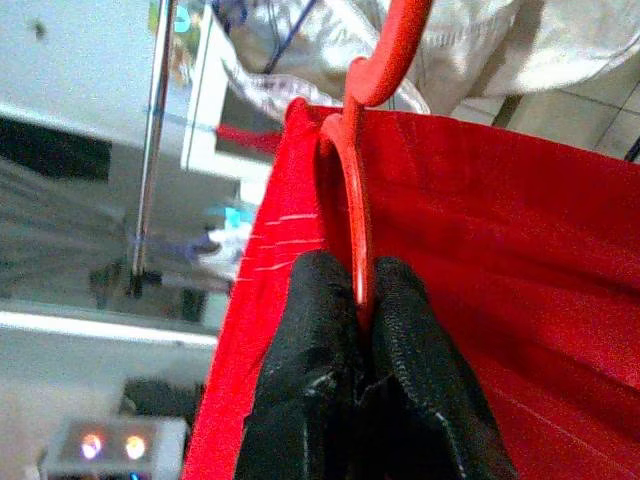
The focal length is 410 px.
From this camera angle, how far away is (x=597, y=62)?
50.2 centimetres

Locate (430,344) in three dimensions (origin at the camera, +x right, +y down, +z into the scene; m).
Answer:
(0.017, 0.017, 0.063)

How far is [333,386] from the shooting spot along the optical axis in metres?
0.056

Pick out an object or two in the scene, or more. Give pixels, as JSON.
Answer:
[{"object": "red plastic hanger", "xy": [350, 199]}]

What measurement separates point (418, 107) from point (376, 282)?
0.439 meters

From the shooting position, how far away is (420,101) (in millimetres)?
471

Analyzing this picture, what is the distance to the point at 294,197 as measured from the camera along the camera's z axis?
12.3cm

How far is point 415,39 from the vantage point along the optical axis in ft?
0.208

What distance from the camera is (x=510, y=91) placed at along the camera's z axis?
57.4 cm

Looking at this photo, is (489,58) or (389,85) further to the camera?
(489,58)

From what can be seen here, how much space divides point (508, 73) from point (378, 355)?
0.602 meters

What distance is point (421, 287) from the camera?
0.080m

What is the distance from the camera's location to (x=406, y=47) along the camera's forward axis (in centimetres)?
6.4

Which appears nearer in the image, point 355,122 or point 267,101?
point 355,122

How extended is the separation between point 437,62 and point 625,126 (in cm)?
59.2

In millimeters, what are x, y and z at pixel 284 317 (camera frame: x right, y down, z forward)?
(-6, 14, 69)

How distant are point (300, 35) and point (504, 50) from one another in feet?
0.881

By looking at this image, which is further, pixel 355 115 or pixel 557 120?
pixel 557 120
